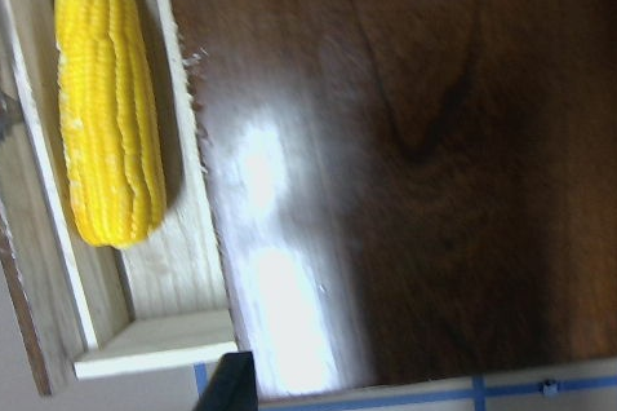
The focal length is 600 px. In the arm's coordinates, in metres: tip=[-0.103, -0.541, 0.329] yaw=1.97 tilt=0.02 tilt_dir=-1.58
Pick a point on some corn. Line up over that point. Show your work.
Corn: pixel (106, 93)
Where the gripper would land: (418, 239)
Offset right in the image ≈ -0.163 m
Offset up in the image ≈ 0.071 m
Image right, in the arm's axes = (cos(yaw), sin(yaw)) = (cos(1.97), sin(1.97)) = (-0.389, 0.921)
Image up, in the arm's axes = (-sin(yaw), cos(yaw)) = (-0.921, -0.389)
Move = offset right × image right + offset up × image up = -0.163 × (-0.389, 0.921) + 0.071 × (-0.921, -0.389) = (-0.002, -0.178) m
Goal = tip + move = (-0.103, -0.541) + (-0.002, -0.178) = (-0.105, -0.719) m
Length of the move = √((-0.002)² + (-0.178)²) = 0.178 m
Lined up before moving (within 0.02 m)? 0.178 ≥ 0.02, so no
